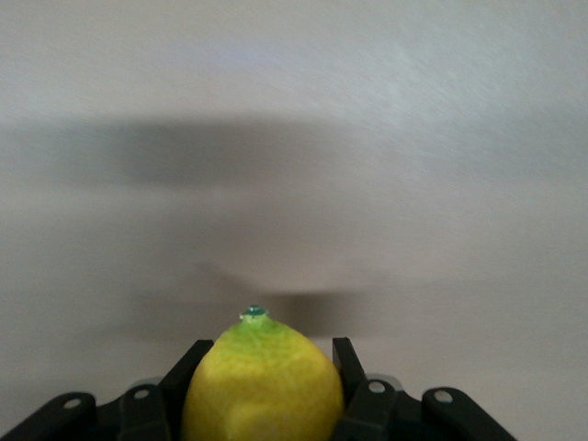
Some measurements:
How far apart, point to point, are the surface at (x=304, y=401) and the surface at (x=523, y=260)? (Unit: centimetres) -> The straight-line distance between the surface at (x=304, y=401) and the surface at (x=523, y=260) is 14.6 cm.
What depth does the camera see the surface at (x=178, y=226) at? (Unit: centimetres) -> The depth of the surface at (x=178, y=226) is 18.4 cm.
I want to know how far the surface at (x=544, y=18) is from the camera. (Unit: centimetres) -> The z-distance from the camera to the surface at (x=544, y=18) is 15.6 cm.
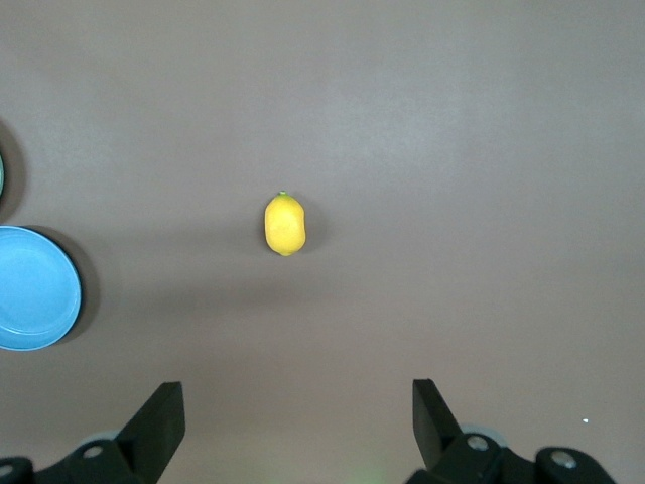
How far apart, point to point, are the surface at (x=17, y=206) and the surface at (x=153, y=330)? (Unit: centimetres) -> The straight-line distance between the surface at (x=17, y=206) and the surface at (x=153, y=330) is 28.2 cm.
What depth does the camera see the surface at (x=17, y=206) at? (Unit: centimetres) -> The depth of the surface at (x=17, y=206) is 59.7 cm.
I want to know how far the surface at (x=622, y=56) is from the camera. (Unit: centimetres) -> The z-distance from the camera to the surface at (x=622, y=56) is 55.6 cm.
